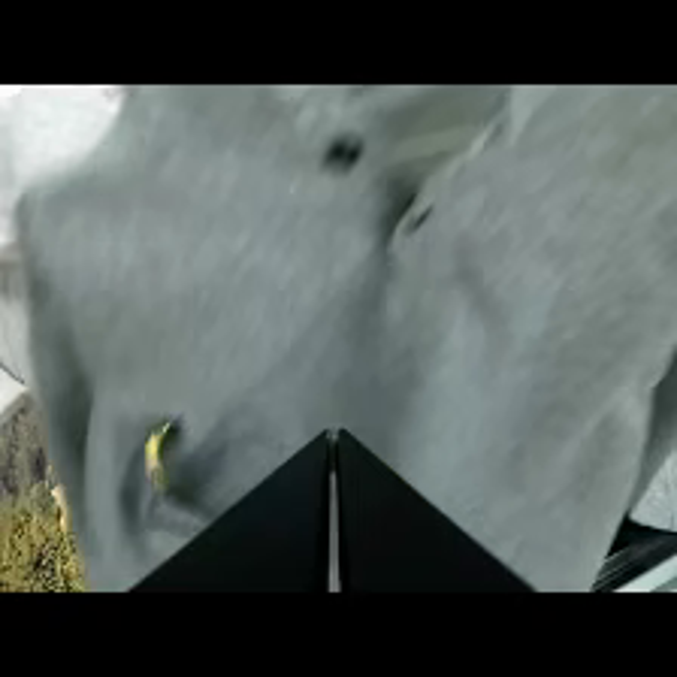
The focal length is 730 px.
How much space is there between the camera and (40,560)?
57.6cm

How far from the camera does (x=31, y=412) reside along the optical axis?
61.8cm

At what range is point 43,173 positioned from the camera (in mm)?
623

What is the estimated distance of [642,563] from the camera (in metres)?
0.637

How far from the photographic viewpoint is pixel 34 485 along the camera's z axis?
598 millimetres

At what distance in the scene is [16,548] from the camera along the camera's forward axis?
0.578 metres

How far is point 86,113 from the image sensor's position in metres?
0.649

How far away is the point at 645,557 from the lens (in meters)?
0.639

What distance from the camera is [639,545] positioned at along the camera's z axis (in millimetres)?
645
